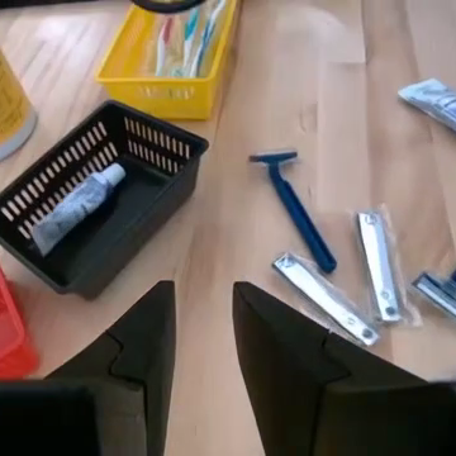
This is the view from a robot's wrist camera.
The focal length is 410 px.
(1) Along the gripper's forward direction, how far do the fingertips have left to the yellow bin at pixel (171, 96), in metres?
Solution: Approx. 0.30 metres.
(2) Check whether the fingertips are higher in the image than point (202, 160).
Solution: No.
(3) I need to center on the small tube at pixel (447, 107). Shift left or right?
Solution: Right.
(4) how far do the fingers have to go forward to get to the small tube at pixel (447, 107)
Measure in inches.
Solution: Approx. 10 inches.
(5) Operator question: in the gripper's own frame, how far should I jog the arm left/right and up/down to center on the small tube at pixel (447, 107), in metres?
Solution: Right 0.22 metres and up 0.04 metres.
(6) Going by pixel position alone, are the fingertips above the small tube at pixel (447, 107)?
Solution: No.
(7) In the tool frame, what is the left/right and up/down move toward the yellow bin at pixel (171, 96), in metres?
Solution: Left 0.01 metres and up 0.04 metres.
